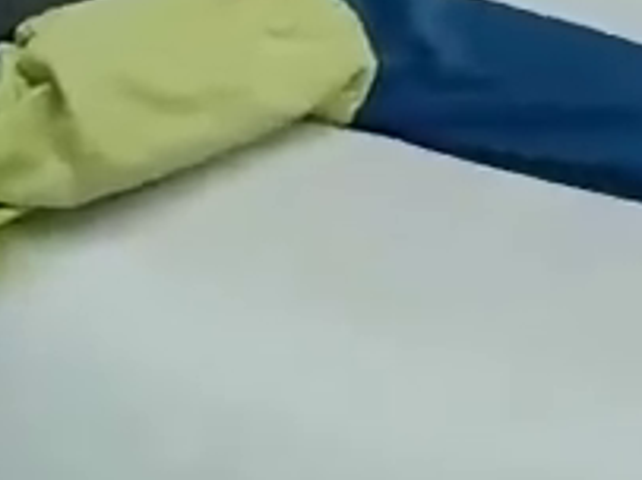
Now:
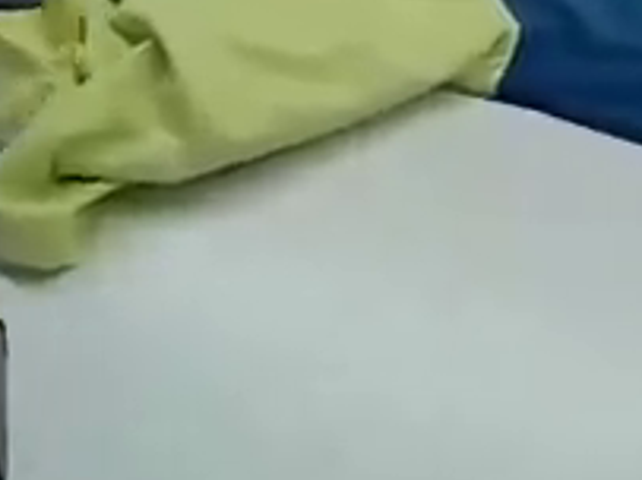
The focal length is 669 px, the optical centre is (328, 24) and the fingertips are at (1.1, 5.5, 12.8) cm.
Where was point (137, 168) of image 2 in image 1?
[37, 196]
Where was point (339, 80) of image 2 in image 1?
[213, 115]
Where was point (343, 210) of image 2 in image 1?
[219, 231]
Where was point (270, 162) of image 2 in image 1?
[153, 189]
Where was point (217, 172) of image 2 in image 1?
[106, 198]
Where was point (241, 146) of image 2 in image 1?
[126, 175]
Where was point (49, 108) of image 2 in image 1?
out of view
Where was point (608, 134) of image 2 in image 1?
[455, 156]
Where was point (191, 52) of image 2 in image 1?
[84, 92]
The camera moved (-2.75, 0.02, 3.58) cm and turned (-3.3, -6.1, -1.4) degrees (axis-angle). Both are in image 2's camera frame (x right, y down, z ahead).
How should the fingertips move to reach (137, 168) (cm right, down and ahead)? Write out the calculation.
Same point in image 1: (37, 196)
Lens distortion: too large to triangulate
Depth ≈ 27.7 cm
Right of the camera ≈ -8.3 cm
Down from the camera ≈ 6.3 cm
Offset = (right, down, depth) - fingertips = (-8.3, 6.3, 27.7) - (1.1, 5.5, 12.8) = (-9.4, 0.8, 14.9) cm
Is that point where the fingertips would close? no
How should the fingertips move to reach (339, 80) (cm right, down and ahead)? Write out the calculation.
Same point in image 1: (213, 115)
Lens distortion: small
Corrected for the turn = (213, 115) rotated by (3.3, 6.1, 1.4) degrees = (284, 73)
Disparity in x = 284 - 339 = -55 px
Pixels from centre = 284 - 328 = -44 px
Depth = (focal length · move right - pixels from centre · move ahead) / disparity = (669 · (-2.75) - (-44) · 3.58) / (-55) = (-1839.75 - (-157.52)) / (-55) = -1682.23 / (-55) = 30.6 cm
Right of the camera = (x - centre x) · depth / focal length = (339 - 328) · 30.6 / 669 = 0.5 cm
Down from the camera = (y - centre y) · depth / focal length = (80 - 24) · 30.6 / 669 = 2.6 cm
Offset = (right, down, depth) - fingertips = (0.5, 2.6, 30.6) - (1.1, 5.5, 12.8) = (-0.6, -2.9, 17.8) cm
Is that point where the fingertips would close? no
